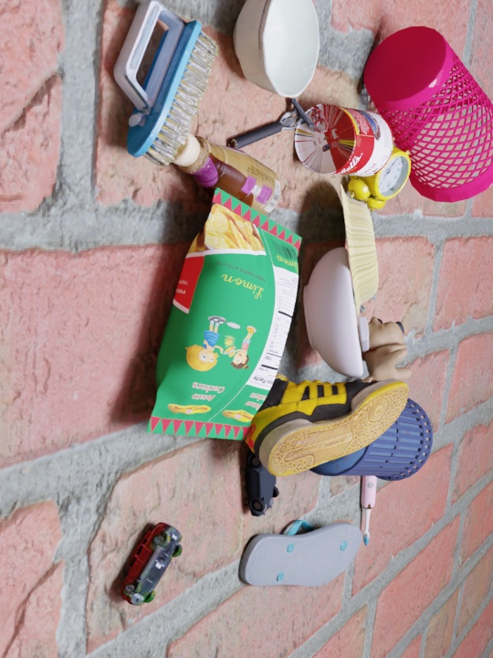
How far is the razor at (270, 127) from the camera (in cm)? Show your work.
Opposite edges: (226, 142), (309, 116)
Physical span across the view ≈ 10.0 cm
Span in pixels = √((309 - 226)² + (142 - 116)²) = 87 px
Focal length ≈ 840 px
Depth = focal length · physical span / span in pixels = 840 · 10.0 / 87 = 96.6 cm
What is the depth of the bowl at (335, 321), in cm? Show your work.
Opposite edges: (333, 249), (354, 378)
Physical span across the view ≈ 17.8 cm
Span in pixels = √((354 - 333)² + (378 - 249)²) = 131 px
Depth = focal length · physical span / span in pixels = 840 · 17.8 / 131 = 114.1 cm
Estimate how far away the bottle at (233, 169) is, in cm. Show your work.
Opposite edges: (179, 149), (281, 195)
Physical span across the view ≈ 11.7 cm
Span in pixels = √((281 - 179)² + (195 - 149)²) = 112 px
Depth = focal length · physical span / span in pixels = 840 · 11.7 / 112 = 87.8 cm
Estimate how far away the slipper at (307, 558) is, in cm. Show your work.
Opposite edges: (239, 566), (359, 549)
Physical span across the view ≈ 18.0 cm
Span in pixels = √((359 - 239)² + (566 - 549)²) = 121 px
Depth = focal length · physical span / span in pixels = 840 · 18.0 / 121 = 125.0 cm
